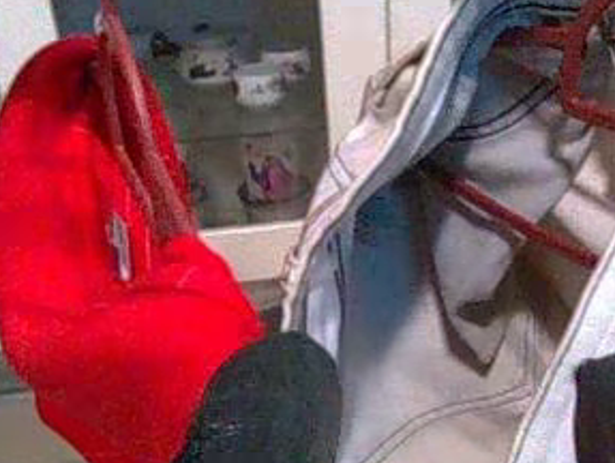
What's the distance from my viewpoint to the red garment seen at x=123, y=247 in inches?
11.6
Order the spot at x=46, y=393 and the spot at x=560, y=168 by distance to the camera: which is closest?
spot at x=46, y=393
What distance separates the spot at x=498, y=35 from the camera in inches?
14.0
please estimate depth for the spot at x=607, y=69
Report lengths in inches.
13.2
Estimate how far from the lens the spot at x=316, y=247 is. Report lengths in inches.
13.2
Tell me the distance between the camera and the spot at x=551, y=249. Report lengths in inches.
14.9
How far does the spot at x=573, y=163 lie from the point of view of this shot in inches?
14.4
